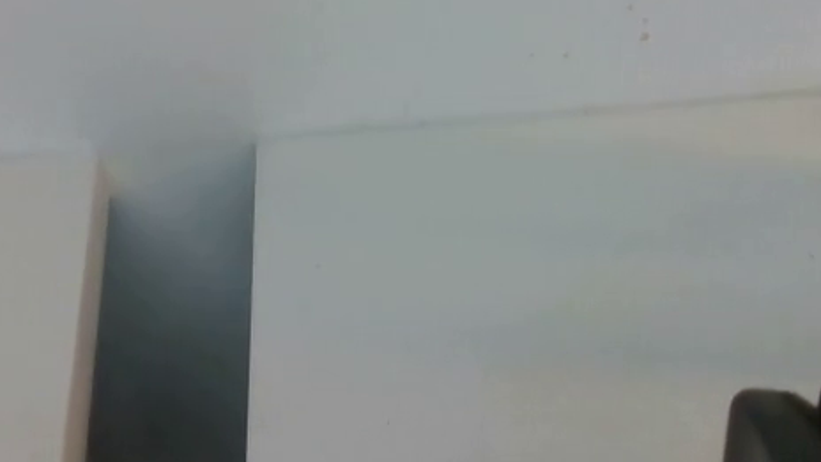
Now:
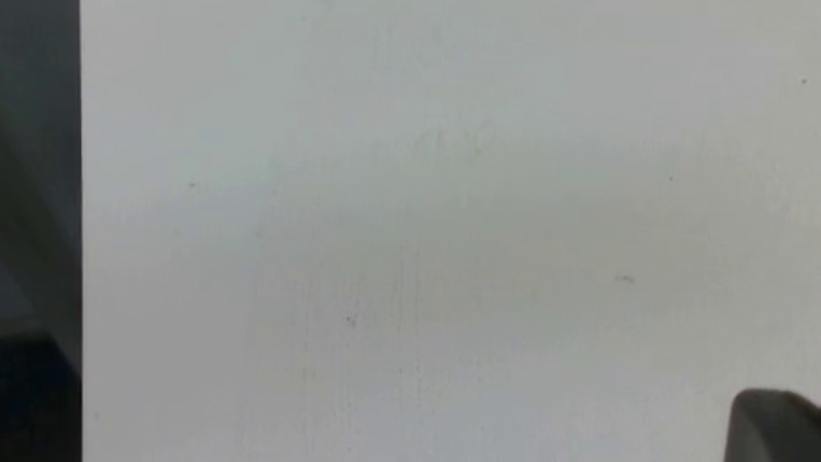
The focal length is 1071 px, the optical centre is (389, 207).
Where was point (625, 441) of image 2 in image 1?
out of view
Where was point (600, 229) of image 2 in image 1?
out of view
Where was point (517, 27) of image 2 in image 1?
out of view
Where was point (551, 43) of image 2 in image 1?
out of view
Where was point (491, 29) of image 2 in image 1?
out of view
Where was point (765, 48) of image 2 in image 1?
out of view
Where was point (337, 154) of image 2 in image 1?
out of view
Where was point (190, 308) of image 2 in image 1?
out of view
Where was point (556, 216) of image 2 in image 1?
out of view
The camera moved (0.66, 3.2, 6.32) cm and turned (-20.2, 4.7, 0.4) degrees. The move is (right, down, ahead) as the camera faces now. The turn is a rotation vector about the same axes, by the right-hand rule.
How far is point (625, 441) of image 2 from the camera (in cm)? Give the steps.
Same point in image 1: out of view, so can't triangulate
Depth: about 31.1 cm
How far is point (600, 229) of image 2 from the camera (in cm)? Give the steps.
Same point in image 1: out of view, so can't triangulate
Depth: about 34.5 cm
